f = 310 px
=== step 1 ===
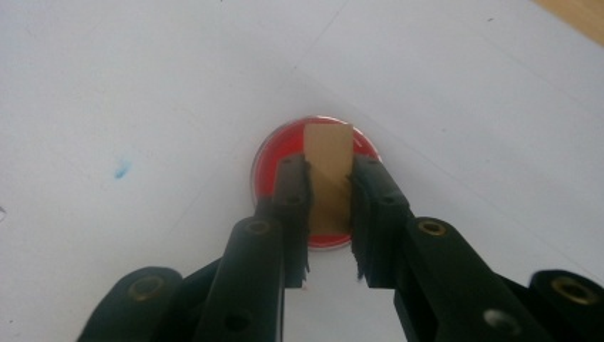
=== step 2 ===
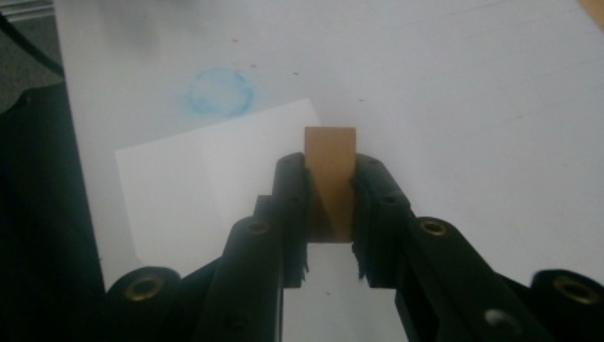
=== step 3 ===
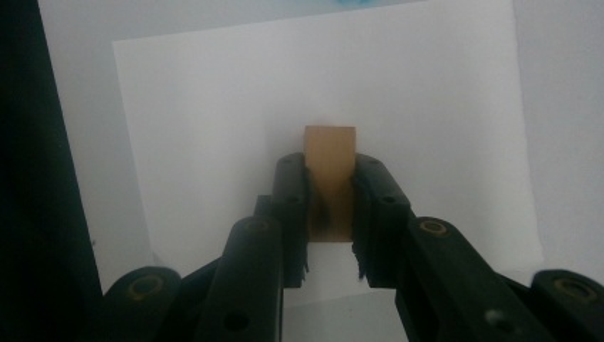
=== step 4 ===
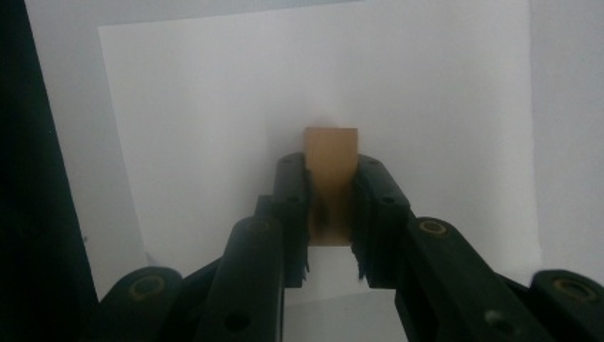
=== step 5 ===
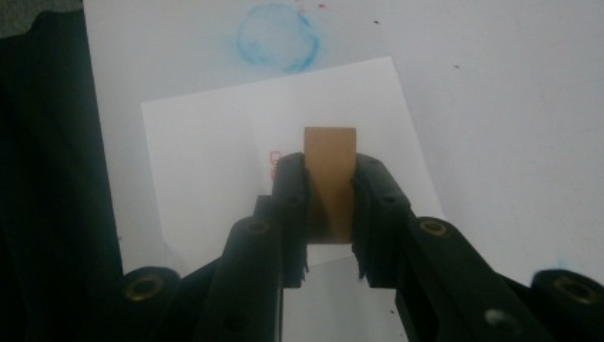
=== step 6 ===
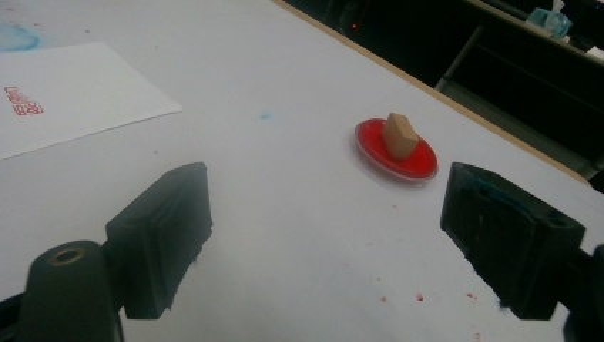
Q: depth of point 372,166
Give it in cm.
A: 26.6
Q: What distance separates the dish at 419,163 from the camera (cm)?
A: 26.4
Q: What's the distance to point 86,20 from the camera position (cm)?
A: 29.1
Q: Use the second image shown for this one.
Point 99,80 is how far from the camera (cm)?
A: 23.3
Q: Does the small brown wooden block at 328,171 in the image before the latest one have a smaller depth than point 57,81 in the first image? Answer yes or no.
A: yes
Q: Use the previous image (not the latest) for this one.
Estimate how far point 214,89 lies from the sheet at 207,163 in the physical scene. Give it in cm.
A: 4.3
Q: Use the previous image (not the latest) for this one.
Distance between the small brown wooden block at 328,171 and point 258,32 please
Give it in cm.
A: 12.8
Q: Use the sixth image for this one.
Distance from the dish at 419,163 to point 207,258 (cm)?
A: 19.0
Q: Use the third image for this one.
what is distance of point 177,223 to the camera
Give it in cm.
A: 11.5
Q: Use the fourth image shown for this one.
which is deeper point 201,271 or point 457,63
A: point 457,63
